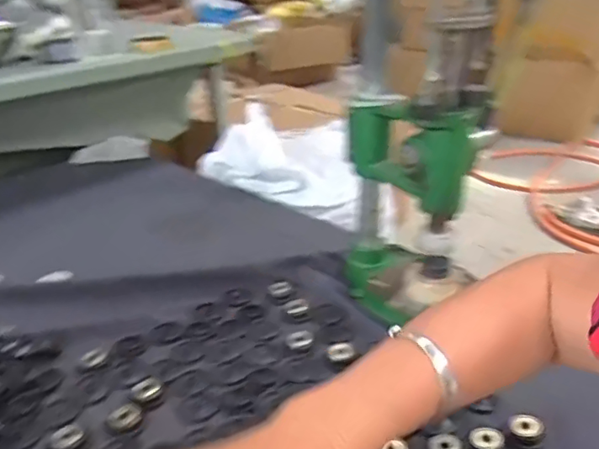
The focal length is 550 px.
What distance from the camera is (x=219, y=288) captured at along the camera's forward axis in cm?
66.3

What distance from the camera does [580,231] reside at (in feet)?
5.933

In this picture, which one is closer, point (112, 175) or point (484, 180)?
point (112, 175)

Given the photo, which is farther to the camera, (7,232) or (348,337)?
(7,232)

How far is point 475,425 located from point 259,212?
54.1 centimetres

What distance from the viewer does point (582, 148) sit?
98.52 inches

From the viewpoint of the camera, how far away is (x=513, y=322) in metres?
0.345

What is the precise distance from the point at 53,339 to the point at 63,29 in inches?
32.24

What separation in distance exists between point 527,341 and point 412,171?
0.225m

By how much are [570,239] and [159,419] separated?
1.665 metres

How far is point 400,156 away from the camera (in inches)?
20.92

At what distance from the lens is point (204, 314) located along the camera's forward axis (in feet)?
1.986

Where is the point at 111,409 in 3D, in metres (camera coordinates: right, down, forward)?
(-0.165, 0.164, 0.478)

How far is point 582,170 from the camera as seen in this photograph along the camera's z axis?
7.602 ft

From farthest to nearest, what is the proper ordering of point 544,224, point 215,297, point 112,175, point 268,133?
point 544,224 → point 112,175 → point 268,133 → point 215,297

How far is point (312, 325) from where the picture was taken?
1.923 ft

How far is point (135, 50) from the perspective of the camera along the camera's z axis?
3.380 feet

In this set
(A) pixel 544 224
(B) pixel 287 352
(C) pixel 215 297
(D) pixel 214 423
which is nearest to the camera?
(D) pixel 214 423

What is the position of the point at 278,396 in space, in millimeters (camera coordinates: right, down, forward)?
(-19, 155, 483)

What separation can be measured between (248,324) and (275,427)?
1.045ft

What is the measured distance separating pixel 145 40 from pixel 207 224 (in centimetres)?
35.4

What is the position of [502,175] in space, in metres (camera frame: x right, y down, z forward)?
(0.831, -0.196, 2.248)

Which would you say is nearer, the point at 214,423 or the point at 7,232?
the point at 214,423
